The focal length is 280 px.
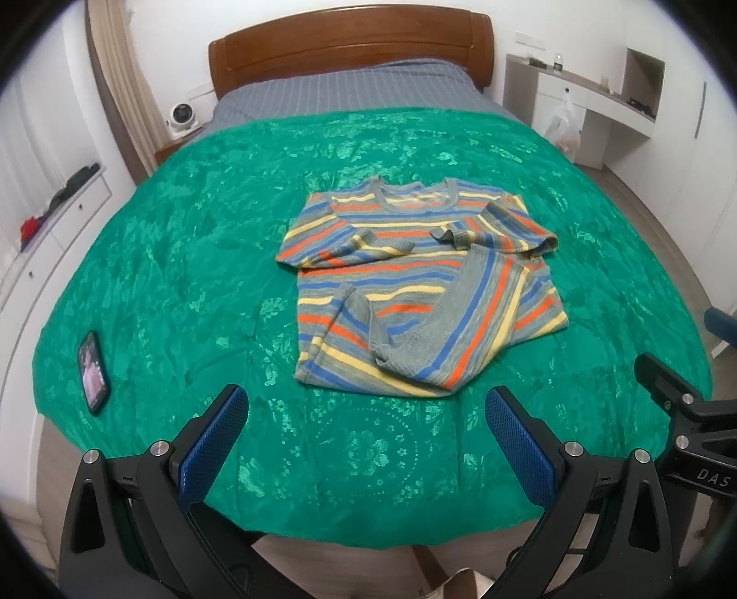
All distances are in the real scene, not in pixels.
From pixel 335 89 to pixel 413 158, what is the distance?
932 mm

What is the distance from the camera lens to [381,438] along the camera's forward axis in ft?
0.88

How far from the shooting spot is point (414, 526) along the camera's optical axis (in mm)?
219

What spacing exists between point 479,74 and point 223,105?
157.9cm

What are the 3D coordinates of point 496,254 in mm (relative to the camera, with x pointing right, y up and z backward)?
(191, 77, -382)

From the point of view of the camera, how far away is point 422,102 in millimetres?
992

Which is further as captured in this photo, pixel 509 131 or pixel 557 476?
pixel 509 131

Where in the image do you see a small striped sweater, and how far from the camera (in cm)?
(415, 277), 38.2 cm

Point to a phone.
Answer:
(93,371)

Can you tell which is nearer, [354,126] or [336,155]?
[336,155]

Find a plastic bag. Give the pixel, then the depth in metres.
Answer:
(564,122), 1.096 metres

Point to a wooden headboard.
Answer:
(350, 46)

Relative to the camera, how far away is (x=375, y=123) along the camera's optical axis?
81.2cm

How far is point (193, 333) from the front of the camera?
0.36 metres

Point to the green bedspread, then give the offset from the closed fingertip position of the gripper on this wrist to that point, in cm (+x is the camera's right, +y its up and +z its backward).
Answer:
[184,240], offset (-37.7, 17.3, -36.5)

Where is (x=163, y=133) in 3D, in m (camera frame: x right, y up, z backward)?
(-1.565, 1.332, -1.468)

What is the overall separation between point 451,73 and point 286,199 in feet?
4.54

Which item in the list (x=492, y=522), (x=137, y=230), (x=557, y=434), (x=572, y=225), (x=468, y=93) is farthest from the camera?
(x=468, y=93)

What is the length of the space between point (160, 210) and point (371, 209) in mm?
581

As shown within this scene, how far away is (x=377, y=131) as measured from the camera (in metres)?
0.75

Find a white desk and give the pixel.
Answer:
(581, 97)

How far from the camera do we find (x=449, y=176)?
1.818 ft

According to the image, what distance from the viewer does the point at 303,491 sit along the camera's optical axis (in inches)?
9.53
